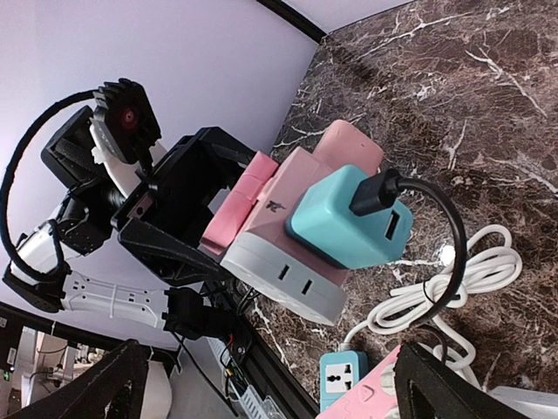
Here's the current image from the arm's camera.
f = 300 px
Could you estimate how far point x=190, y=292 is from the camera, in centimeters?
52.5
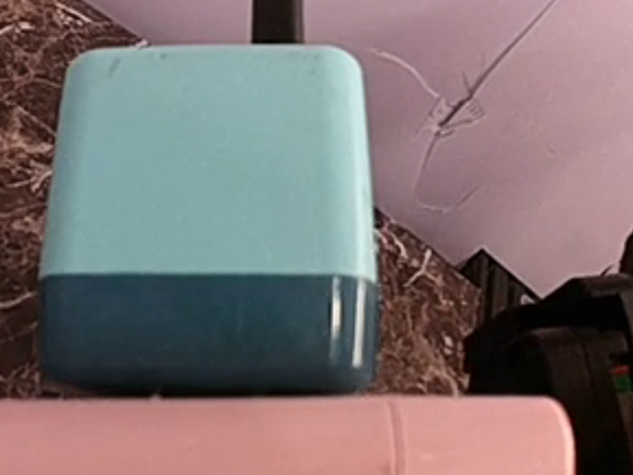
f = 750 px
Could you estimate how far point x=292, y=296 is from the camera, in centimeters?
8.5
